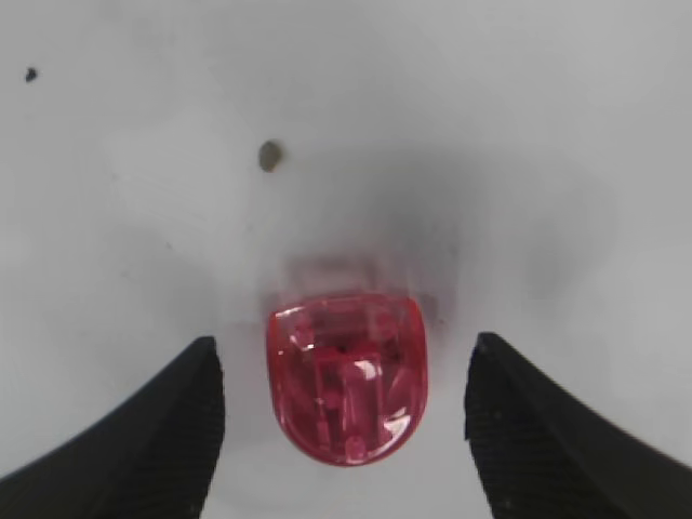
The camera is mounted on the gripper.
> Tell me the distance between the point at (171, 426) and the point at (483, 170). Report lengths in cm. Answer in JSON.
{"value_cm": 8.6}
> what depth is the point at (483, 170) at
Report lengths in cm. Answer in JSON.
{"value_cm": 12.5}
> If you measured from the camera, would the point at (171, 426) or the point at (431, 478) be closer? Answer in JSON.
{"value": "point at (171, 426)"}
> How far off is the point at (196, 450) from whoever took this picture in cm? Answer in JSON.
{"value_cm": 9.8}
> What's the range from the camera to the point at (489, 490) in cm? Answer in JSON.
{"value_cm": 10.6}
